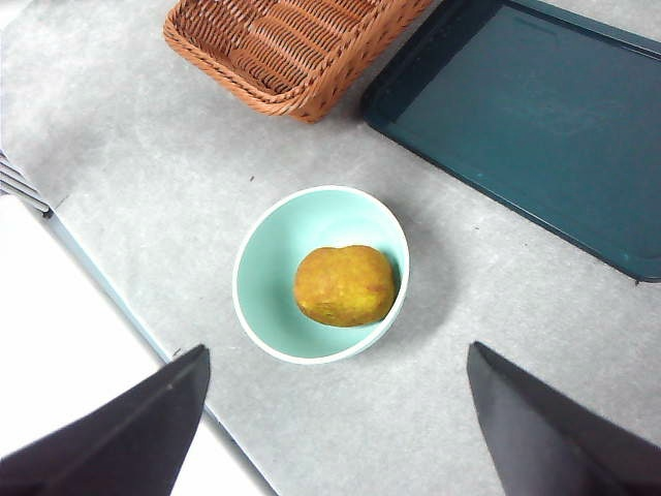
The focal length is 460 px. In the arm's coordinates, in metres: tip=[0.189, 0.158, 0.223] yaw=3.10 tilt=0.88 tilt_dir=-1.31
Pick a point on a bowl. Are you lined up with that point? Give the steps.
Bowl: at (271, 259)
Spot straight below the gripper: (441, 427)
Gap right in the picture ≈ -0.110 m
Gap up in the picture ≈ 0.115 m
Picture right, in the arm's axes = (cos(yaw), sin(yaw)) = (cos(3.10), sin(3.10)) = (-0.999, 0.042)
Picture up, in the arm's axes = (-sin(yaw), cos(yaw)) = (-0.042, -0.999)
Move = gap right · picture right + gap up · picture up = -0.110 · (-0.999, 0.042) + 0.115 · (-0.042, -0.999) = (0.105, -0.120) m
Target = tip + move = (0.189, 0.158) + (0.105, -0.120) = (0.294, 0.038) m
Distance to move = √(0.105² + (-0.120)²) = 0.159 m
Lined up (within 0.02 m)? 0.159 ≥ 0.02, so no
